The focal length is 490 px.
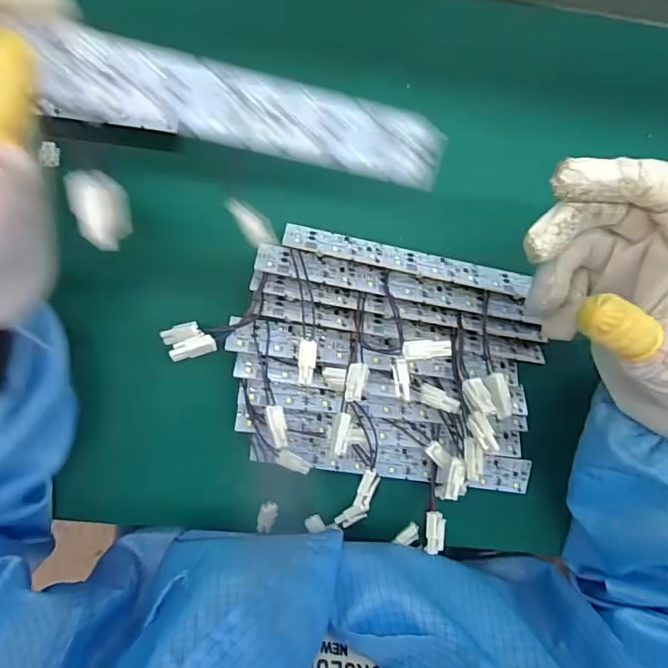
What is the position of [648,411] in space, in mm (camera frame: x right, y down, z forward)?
(157, 39, 244)

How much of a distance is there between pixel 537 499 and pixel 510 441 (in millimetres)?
81

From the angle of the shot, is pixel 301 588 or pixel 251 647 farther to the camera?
pixel 301 588

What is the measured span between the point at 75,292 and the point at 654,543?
378mm

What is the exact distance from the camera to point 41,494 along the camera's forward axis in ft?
0.989

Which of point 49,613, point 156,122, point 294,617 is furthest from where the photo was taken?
point 49,613

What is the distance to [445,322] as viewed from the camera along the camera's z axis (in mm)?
313

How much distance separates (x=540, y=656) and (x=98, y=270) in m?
0.350

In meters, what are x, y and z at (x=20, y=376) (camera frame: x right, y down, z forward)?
(-0.161, 0.022, 0.245)

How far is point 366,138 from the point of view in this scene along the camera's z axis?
0.222m

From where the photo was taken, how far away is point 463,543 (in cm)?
40.1

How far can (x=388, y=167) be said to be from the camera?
22.5 centimetres

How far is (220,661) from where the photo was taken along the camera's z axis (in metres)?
0.191

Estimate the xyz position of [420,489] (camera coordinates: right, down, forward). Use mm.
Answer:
(60, 108, 333)

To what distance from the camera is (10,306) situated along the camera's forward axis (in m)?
0.209

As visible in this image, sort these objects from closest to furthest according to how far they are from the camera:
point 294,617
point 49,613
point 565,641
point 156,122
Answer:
point 156,122 → point 294,617 → point 49,613 → point 565,641

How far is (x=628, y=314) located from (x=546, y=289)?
0.147 ft

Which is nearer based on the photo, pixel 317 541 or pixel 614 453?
pixel 614 453

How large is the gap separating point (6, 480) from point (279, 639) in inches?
6.48

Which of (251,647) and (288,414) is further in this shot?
(288,414)

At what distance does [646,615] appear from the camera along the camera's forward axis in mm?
308

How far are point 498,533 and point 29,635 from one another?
1.074 ft

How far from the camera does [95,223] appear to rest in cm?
21.3
